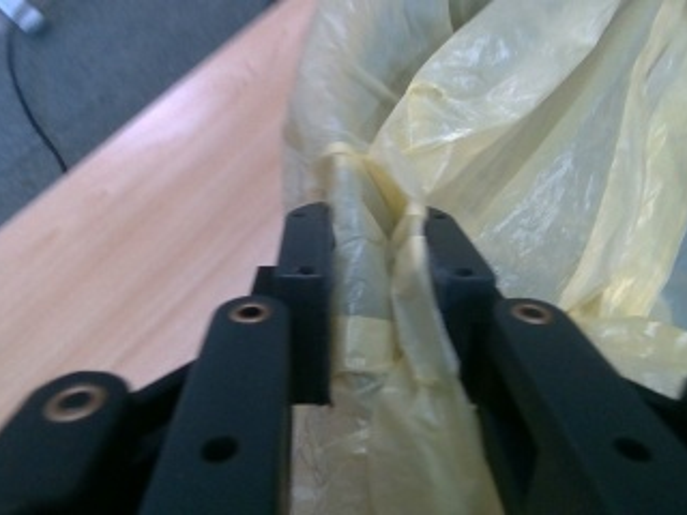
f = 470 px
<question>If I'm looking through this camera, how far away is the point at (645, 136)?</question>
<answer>Roughly 9.0 inches.</answer>
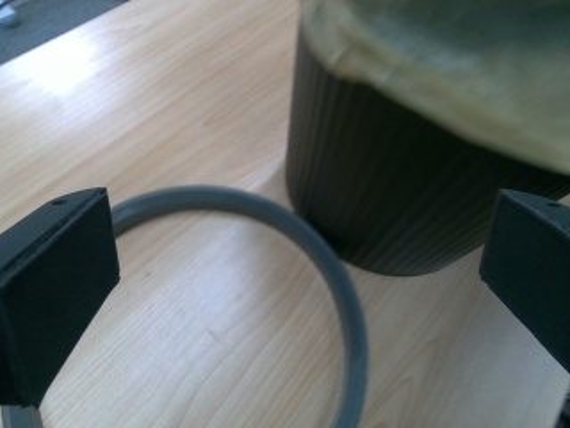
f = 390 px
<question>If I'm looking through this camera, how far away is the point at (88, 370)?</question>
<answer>Roughly 10.9 inches.</answer>
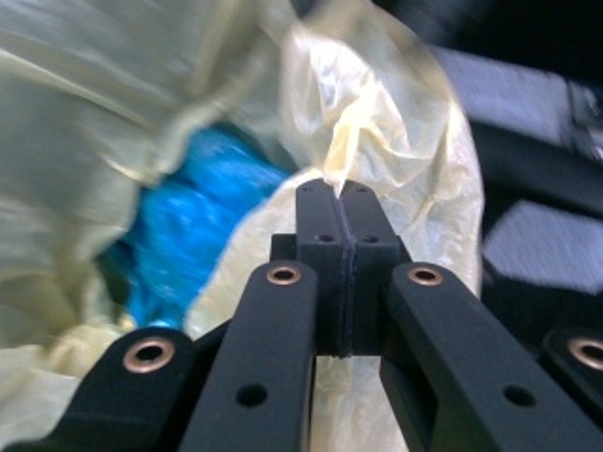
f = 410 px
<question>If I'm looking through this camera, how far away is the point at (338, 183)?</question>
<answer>Roughly 5.2 inches.</answer>
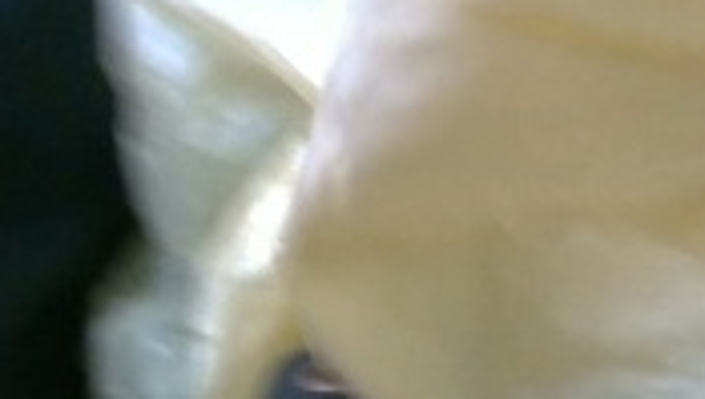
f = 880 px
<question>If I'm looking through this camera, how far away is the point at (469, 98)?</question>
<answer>Roughly 3.1 inches.</answer>
